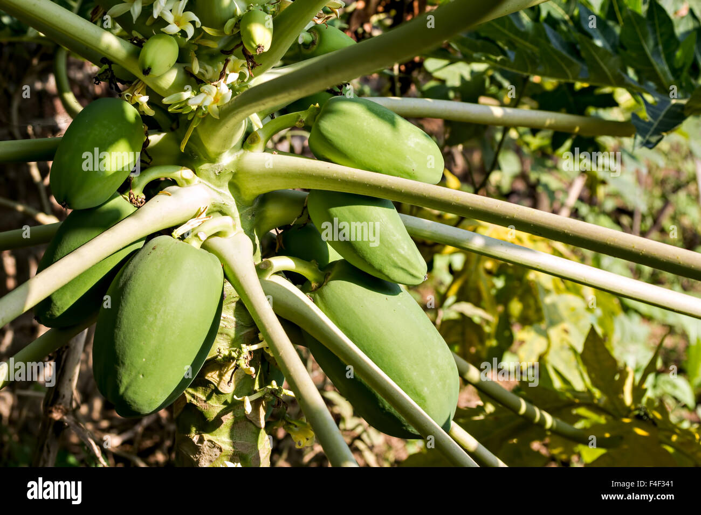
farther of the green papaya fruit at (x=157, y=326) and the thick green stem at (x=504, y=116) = The thick green stem
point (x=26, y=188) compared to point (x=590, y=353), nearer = Point (x=590, y=353)
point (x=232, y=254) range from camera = 36.3 inches
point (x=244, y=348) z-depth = 37.6 inches
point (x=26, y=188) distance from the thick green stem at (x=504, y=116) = 38.4 inches
